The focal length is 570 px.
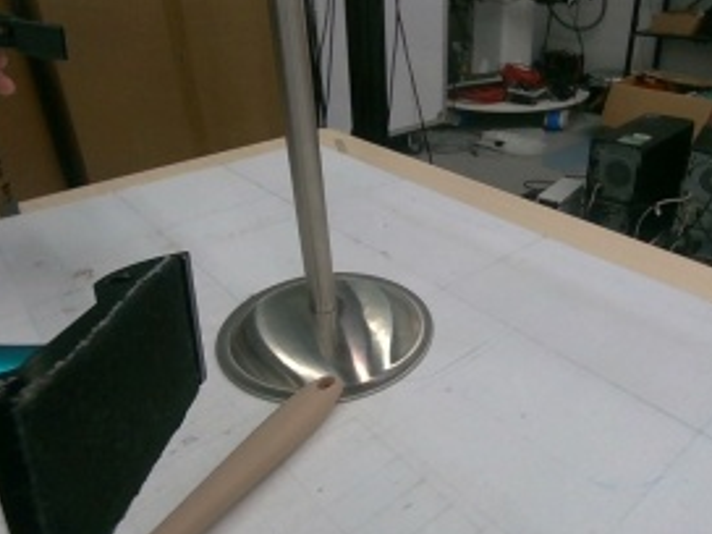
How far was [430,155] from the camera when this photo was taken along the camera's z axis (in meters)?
2.832

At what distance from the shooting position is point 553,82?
10.677 ft

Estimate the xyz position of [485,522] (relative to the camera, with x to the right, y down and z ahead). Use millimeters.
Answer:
(60, 118, 262)

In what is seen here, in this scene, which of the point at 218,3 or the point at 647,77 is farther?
the point at 647,77

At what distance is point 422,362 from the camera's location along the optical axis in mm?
365

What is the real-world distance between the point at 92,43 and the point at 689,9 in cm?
294.2

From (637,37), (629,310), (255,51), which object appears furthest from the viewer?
(637,37)

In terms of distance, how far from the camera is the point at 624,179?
167.2cm

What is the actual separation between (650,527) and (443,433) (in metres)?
0.109

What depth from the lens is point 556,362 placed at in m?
0.354

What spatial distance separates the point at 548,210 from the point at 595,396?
0.265 m

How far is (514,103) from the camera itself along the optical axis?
3.039 m

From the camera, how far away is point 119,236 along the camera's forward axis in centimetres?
56.2

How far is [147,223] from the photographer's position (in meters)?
0.586

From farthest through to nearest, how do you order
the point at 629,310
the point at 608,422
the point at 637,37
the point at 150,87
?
1. the point at 637,37
2. the point at 150,87
3. the point at 629,310
4. the point at 608,422

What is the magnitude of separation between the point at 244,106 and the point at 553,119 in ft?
5.943

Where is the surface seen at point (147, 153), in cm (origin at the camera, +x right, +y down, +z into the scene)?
(-67.3, -37.3, 190.7)

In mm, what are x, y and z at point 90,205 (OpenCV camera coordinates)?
(-285, -67, 637)

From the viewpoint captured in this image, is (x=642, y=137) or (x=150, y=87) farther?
(x=150, y=87)

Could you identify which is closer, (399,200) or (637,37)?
(399,200)

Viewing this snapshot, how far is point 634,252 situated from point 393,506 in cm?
31.8

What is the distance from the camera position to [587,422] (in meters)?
0.309

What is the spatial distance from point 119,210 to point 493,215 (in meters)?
0.391
